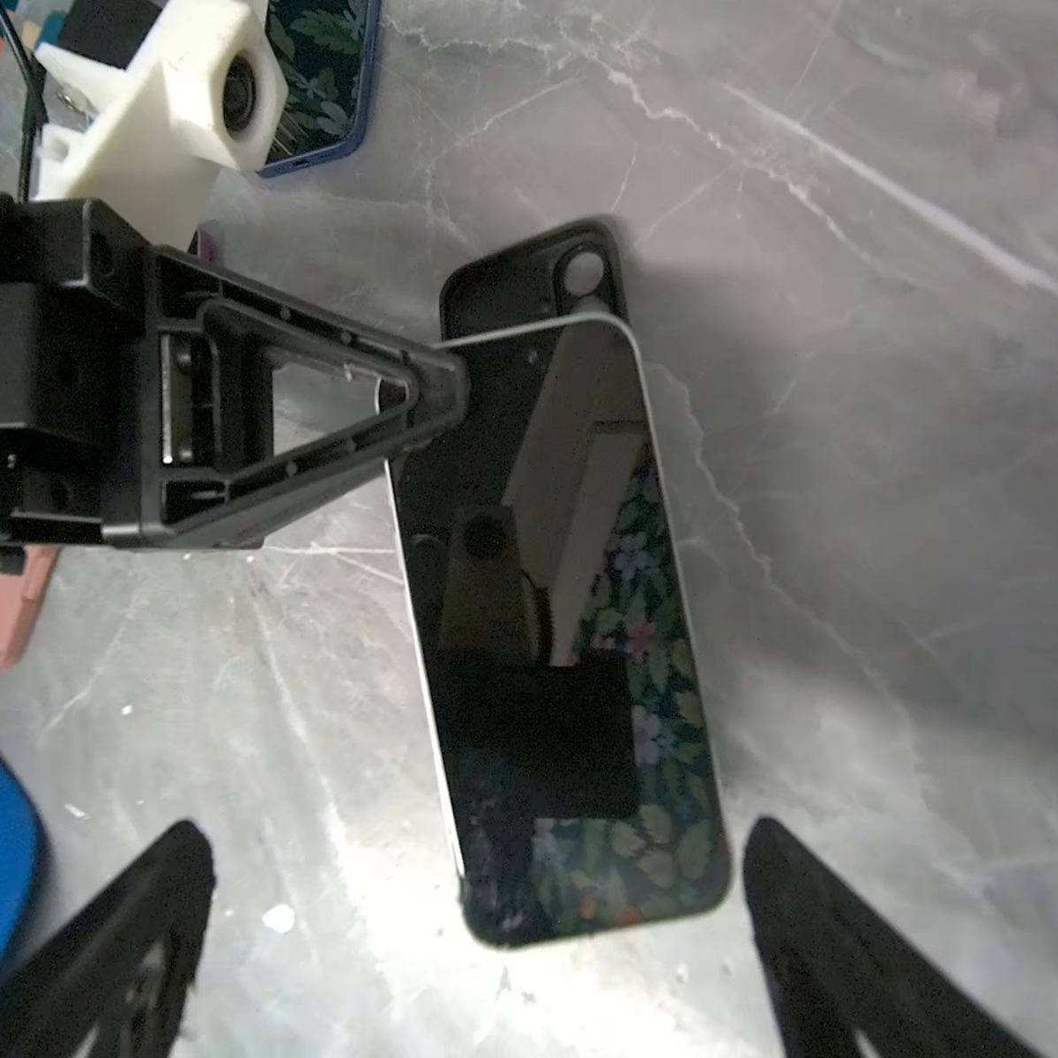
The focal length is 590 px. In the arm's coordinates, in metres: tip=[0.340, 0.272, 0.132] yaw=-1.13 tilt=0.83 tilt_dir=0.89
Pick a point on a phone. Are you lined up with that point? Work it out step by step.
Phone: pixel (634, 853)
Spot straight below the gripper: (601, 767)
Error right in the picture: about 0.008 m
Error up in the picture: about -0.023 m
Picture right, in the arm's axes = (cos(yaw), sin(yaw)) = (cos(-1.13), sin(-1.13)) = (0.427, -0.904)
Picture up, in the arm's axes = (-sin(yaw), cos(yaw)) = (0.904, 0.427)
Move = error right * picture right + error up * picture up = 0.008 * (0.427, -0.904) + (-0.023) * (0.904, 0.427) = (-0.017, -0.017) m
New position = tip + move = (0.340, 0.272) + (-0.017, -0.017) = (0.323, 0.255) m
Length of the move = sqrt((-0.017)^2 + (-0.017)^2) = 0.024 m
Lined up (within 0.02 m)? 0.024 >= 0.02, so no
